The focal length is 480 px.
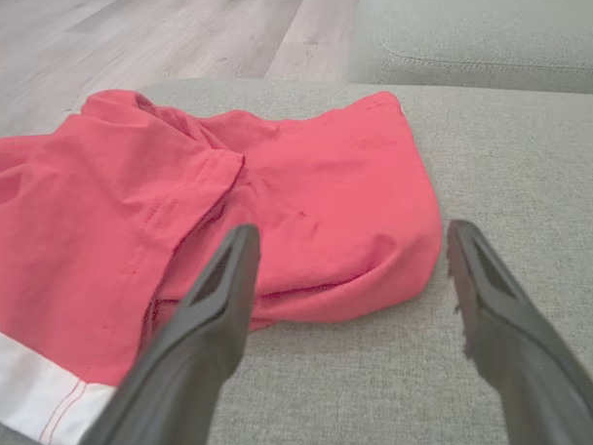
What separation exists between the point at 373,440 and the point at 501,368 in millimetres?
119

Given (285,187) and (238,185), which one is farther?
(285,187)

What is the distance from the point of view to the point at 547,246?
238 mm

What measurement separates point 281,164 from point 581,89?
458 mm

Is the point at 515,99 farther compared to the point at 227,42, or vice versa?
the point at 227,42

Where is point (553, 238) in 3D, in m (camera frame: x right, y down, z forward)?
(0.137, 0.009, 0.241)

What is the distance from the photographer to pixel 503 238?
9.59 inches

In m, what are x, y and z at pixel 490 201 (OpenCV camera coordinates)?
(0.113, -0.012, 0.268)

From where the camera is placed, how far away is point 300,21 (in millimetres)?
1687

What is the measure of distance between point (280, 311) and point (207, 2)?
75.73 inches

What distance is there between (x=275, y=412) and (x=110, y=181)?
0.121 m

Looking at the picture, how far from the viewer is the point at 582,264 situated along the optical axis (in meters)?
0.226

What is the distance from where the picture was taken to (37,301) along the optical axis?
0.207 metres

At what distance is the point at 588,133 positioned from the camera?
12.90 inches

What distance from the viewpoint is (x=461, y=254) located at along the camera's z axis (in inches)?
3.70

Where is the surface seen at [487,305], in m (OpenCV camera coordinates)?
(0.032, 0.014, 0.078)

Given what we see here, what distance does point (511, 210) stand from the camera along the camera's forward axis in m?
0.260

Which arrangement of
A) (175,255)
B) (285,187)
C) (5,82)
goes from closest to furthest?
(175,255), (285,187), (5,82)

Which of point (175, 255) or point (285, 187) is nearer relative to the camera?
point (175, 255)

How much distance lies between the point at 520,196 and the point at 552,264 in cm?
5.5

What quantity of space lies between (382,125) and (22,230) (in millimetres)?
211

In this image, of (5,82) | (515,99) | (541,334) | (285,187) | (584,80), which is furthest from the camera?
(5,82)

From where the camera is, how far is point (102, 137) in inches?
8.86
